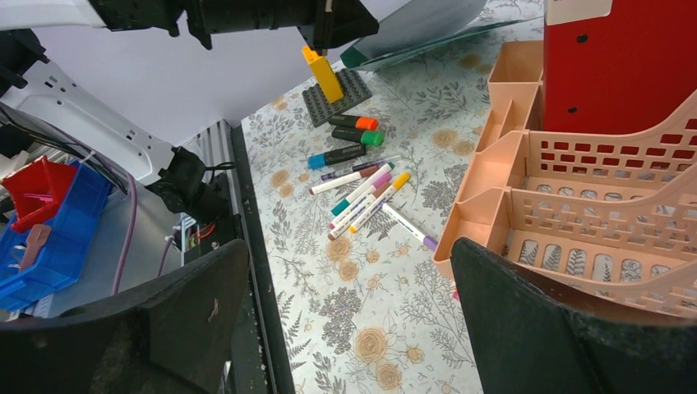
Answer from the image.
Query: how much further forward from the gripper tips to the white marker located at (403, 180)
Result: Around 28.6 centimeters
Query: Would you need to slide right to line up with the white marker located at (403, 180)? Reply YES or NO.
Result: YES
